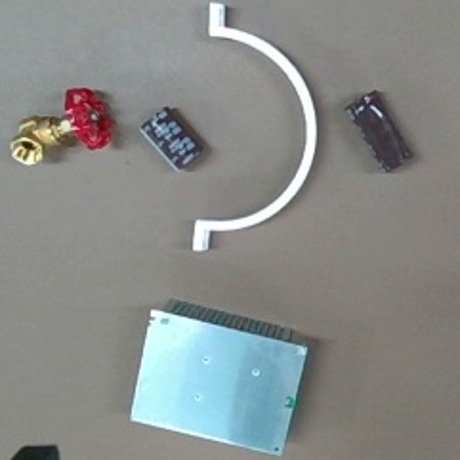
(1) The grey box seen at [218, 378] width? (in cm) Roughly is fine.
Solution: 13 cm
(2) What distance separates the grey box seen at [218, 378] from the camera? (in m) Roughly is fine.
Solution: 0.60 m
